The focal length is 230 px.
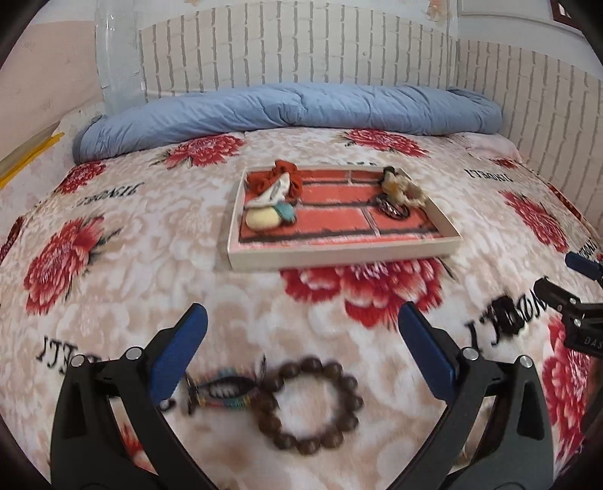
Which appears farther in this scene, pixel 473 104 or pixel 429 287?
pixel 473 104

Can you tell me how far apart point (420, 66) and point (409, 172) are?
3.480 feet

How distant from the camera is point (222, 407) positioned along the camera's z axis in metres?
0.160

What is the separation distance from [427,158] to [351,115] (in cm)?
32.0

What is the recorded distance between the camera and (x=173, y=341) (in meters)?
0.076

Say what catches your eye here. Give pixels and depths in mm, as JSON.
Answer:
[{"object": "shallow tray", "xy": [339, 256], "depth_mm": 278}, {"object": "cream scrunchie", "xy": [405, 192], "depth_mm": 388}, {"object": "white brick-pattern wall", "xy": [302, 53], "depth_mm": 889}, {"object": "red scrunchie", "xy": [295, 178], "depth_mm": 409}, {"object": "rolled blue quilt", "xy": [286, 109], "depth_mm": 713}, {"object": "braided tassel charm", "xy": [222, 388], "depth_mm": 164}]

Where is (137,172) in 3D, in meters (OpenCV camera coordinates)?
(-0.477, -0.198, 0.534)

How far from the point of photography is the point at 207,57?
82.0cm

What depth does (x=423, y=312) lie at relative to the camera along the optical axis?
0.787ft

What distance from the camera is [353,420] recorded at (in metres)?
0.145

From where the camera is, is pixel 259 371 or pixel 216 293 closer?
pixel 259 371

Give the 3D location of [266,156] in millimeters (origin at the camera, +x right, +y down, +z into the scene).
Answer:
(-87, -208, 556)

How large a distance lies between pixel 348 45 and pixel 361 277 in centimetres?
121.8

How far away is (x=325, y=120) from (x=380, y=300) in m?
0.693

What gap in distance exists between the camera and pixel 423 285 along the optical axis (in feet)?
0.887

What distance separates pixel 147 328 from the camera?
0.209 meters

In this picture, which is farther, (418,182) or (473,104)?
(473,104)

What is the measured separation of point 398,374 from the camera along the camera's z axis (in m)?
0.184
